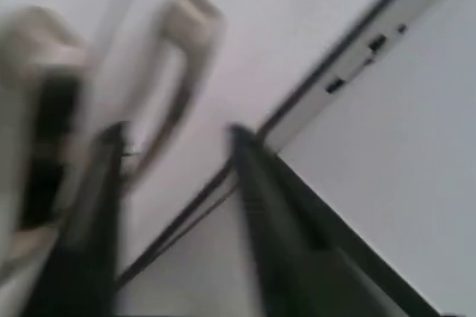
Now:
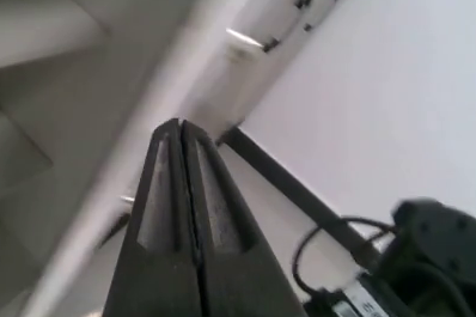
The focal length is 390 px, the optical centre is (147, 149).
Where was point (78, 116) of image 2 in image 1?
hidden
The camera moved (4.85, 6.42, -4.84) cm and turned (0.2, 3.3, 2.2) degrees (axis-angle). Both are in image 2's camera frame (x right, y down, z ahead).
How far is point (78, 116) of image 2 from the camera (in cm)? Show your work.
Same point in image 1: hidden, so can't triangulate
Depth by eye ~ 30.3 cm
